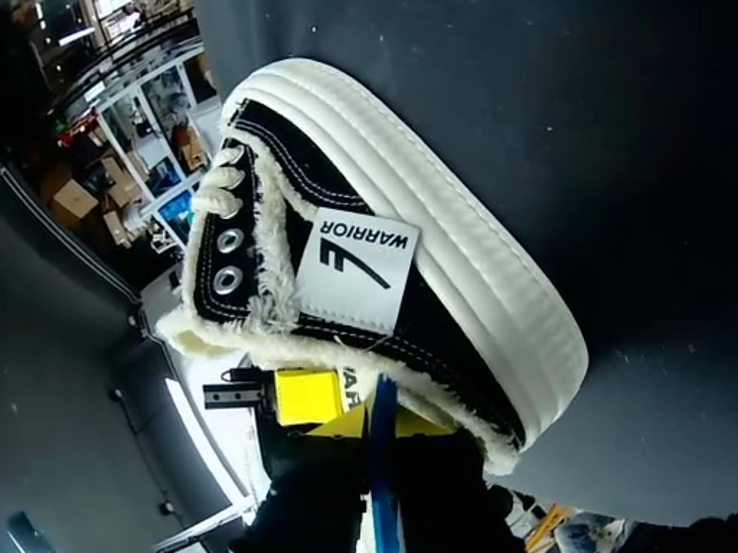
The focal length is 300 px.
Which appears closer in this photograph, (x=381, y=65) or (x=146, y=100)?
(x=381, y=65)

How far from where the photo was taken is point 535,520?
7.401 ft

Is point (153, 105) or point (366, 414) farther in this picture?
point (153, 105)

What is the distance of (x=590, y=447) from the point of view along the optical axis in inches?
4.18

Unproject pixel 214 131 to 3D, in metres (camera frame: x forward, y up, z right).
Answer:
(1.306, 0.762, -0.809)

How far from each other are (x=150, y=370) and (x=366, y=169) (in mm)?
4133

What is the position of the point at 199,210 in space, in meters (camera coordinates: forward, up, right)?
(0.113, 0.028, -0.072)

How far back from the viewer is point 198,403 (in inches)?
118.99

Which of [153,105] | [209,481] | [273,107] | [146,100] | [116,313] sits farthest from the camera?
[116,313]

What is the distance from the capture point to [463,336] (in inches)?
3.08

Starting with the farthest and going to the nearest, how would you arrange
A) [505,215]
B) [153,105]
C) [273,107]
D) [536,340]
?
[153,105], [273,107], [505,215], [536,340]

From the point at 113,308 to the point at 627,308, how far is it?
14.209 feet

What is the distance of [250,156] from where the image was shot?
12.4cm

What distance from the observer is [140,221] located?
2254mm

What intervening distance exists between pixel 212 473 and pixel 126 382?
159.9cm

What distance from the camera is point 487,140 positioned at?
83 millimetres

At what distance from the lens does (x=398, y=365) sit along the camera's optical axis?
0.078 metres

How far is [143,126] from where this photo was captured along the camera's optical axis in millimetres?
1747

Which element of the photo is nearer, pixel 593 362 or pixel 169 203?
pixel 593 362

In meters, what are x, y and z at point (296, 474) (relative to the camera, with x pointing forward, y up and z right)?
(0.062, -0.049, -0.018)

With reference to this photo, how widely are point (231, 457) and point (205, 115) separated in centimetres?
334.9

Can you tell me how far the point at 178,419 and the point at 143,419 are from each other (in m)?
0.516

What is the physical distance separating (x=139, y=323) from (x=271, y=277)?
4.401 m
